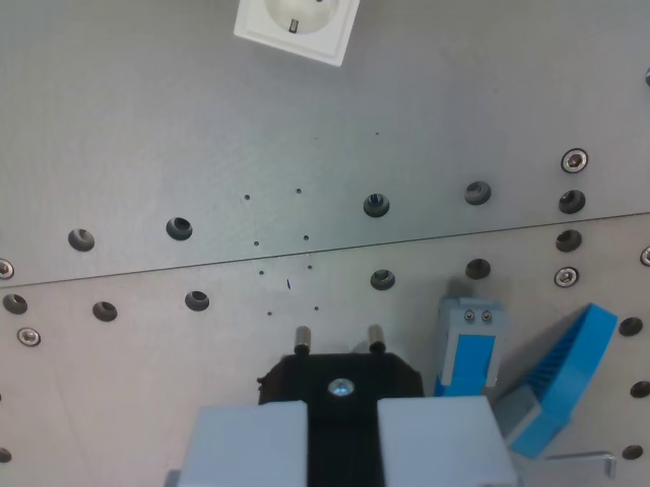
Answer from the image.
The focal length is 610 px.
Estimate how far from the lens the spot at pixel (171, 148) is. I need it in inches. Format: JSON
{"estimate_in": 16.1}
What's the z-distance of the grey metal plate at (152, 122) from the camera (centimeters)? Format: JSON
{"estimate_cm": 40.2}
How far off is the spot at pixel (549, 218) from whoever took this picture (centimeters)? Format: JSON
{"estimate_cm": 43.4}
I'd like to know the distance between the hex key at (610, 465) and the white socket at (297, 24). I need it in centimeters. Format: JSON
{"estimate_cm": 45.2}
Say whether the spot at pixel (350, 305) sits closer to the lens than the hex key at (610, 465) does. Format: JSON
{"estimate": true}
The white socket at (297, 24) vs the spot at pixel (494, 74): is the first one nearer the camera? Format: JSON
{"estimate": true}
